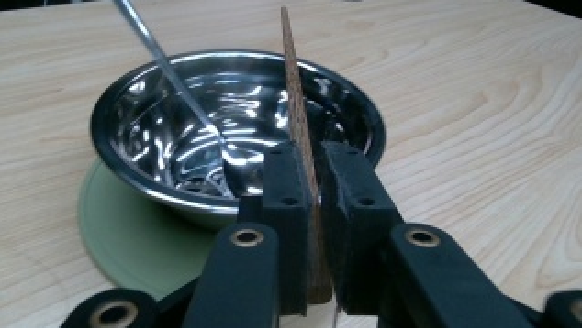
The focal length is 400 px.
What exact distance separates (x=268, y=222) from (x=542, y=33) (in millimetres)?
536

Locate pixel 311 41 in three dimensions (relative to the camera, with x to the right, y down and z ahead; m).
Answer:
(0.020, -0.122, 0.394)

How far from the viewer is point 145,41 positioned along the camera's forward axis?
21.5 centimetres

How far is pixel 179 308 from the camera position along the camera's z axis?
0.066 metres

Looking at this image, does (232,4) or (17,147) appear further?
(232,4)

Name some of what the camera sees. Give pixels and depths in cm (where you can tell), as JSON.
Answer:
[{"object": "steel bowl", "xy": [156, 118], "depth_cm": 20.8}, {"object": "thin wooden chopstick", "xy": [296, 107]}]

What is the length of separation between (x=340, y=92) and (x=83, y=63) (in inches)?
8.59

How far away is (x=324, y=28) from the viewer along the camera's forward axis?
0.424 metres

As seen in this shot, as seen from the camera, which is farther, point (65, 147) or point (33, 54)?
point (33, 54)

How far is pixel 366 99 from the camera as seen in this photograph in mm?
212

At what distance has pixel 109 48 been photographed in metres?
0.336

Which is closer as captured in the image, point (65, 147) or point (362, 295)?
point (362, 295)

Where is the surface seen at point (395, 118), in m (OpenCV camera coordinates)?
(0.077, -0.034, 0.298)

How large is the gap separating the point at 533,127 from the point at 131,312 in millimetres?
332

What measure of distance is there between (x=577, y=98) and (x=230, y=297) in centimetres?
40.5

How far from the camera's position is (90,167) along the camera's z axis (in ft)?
0.708

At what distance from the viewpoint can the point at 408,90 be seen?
0.335 meters

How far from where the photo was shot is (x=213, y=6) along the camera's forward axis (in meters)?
0.441
